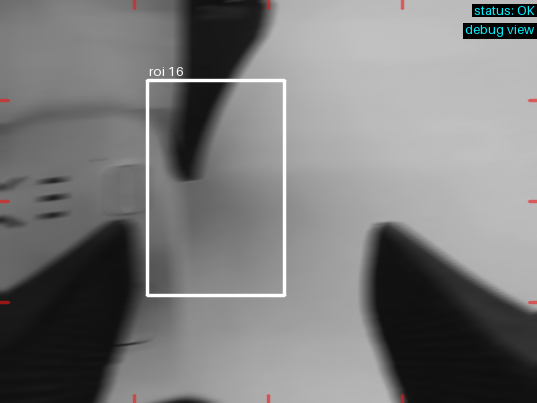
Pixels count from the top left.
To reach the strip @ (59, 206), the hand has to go left.
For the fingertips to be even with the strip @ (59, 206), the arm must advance five centimetres.
